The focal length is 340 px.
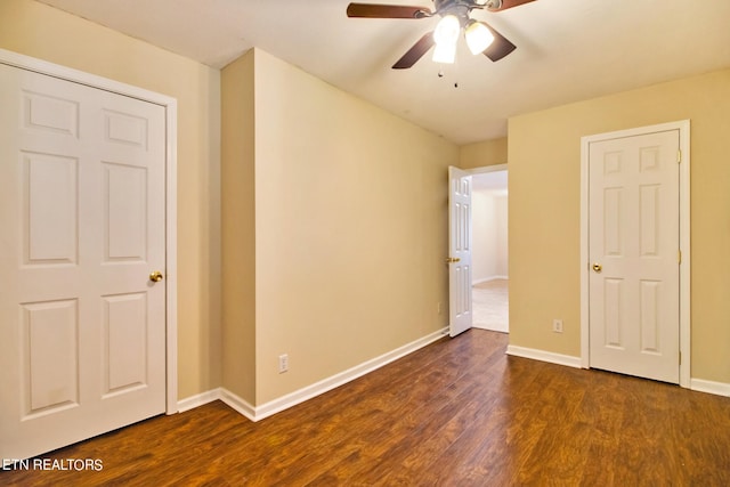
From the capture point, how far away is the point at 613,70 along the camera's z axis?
2.52m

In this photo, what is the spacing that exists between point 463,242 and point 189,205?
3147 millimetres

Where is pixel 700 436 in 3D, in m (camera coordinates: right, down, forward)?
(1.98, 1.14, 2.03)

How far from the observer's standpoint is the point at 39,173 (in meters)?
1.82

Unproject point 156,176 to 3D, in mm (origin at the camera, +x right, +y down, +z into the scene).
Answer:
(-1344, -434, 2217)

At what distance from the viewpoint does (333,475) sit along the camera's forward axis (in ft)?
5.65

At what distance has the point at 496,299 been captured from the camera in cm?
668

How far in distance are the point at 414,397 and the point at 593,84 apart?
284 cm

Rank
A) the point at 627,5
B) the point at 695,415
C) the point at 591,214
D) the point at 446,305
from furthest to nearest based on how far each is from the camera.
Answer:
the point at 446,305, the point at 591,214, the point at 695,415, the point at 627,5

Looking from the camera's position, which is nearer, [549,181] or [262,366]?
[262,366]

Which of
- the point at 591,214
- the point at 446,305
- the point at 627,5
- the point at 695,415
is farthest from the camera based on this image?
the point at 446,305

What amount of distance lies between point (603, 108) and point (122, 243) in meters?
3.87

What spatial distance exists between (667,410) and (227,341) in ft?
10.1

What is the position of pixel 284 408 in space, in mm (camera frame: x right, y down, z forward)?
(-556, 1143, 2373)

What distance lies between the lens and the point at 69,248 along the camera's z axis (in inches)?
75.3

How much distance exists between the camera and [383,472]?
1.74 metres

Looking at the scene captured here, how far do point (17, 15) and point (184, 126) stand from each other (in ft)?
2.88

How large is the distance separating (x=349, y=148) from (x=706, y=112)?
276cm

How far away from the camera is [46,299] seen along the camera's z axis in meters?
1.85

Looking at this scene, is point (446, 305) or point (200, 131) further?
point (446, 305)

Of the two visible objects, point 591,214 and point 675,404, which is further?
point 591,214

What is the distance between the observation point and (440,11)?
1670 millimetres

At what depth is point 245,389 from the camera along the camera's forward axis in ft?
7.59
